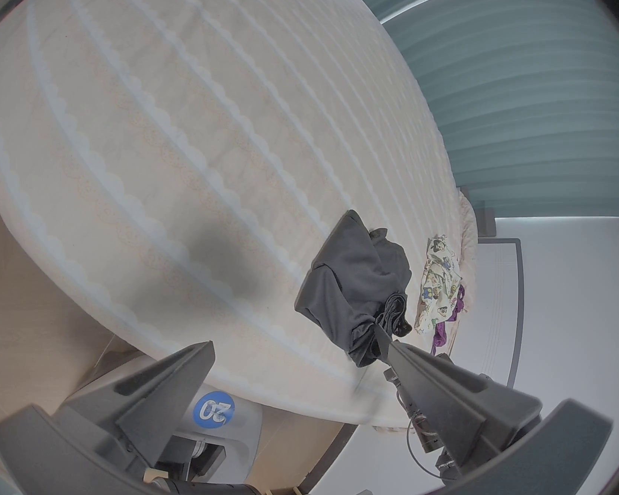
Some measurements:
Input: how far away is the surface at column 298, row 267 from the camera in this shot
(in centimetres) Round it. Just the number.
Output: 24
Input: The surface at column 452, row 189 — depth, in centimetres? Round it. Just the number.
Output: 97
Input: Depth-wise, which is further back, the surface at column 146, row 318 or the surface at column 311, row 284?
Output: surface at column 311, row 284
